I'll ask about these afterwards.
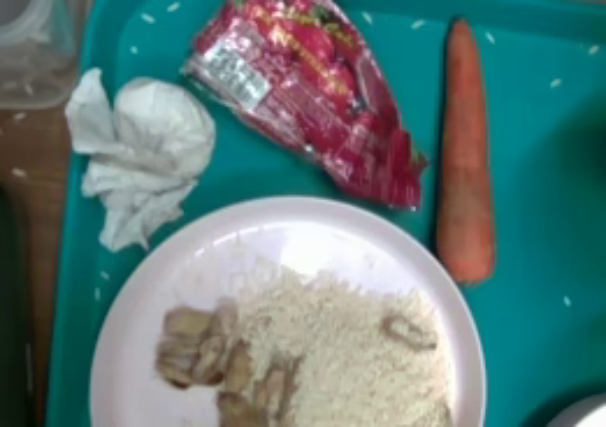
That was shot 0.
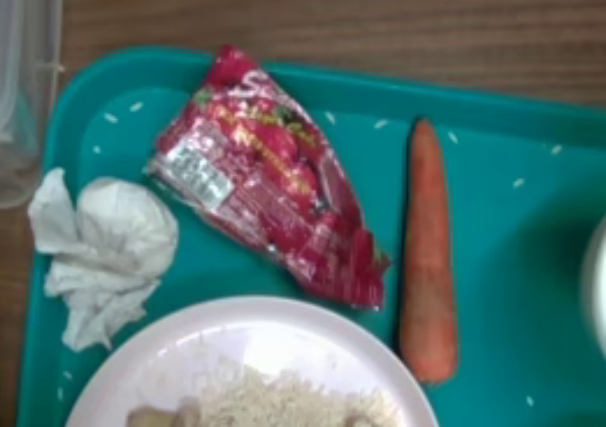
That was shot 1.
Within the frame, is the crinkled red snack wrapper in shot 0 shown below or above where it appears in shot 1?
above
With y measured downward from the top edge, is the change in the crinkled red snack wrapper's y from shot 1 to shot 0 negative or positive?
negative
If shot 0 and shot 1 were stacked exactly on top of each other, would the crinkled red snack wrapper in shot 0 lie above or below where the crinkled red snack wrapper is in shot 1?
above
